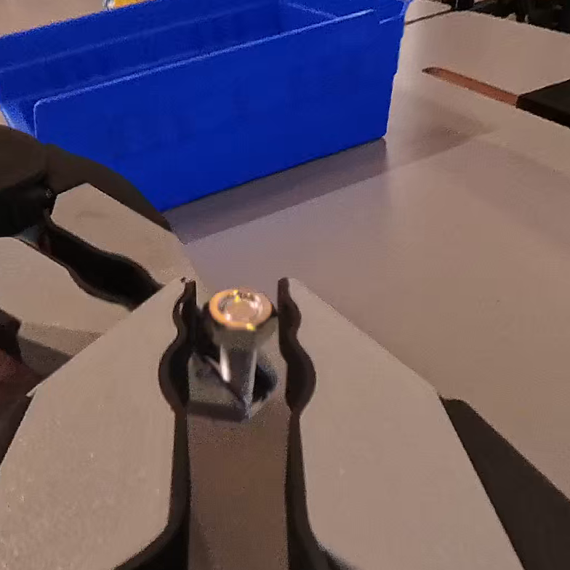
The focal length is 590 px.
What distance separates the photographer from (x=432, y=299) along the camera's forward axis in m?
0.336

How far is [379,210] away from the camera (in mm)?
419

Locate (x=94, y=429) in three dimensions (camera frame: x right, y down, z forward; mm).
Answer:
(-29, 22, 84)

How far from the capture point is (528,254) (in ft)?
1.193

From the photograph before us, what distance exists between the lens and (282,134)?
45.8 cm

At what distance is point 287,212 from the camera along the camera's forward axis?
0.427m

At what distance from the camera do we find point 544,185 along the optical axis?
427 mm

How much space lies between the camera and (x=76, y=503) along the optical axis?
7.2cm

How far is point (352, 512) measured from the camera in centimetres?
7.4

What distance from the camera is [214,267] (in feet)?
1.246
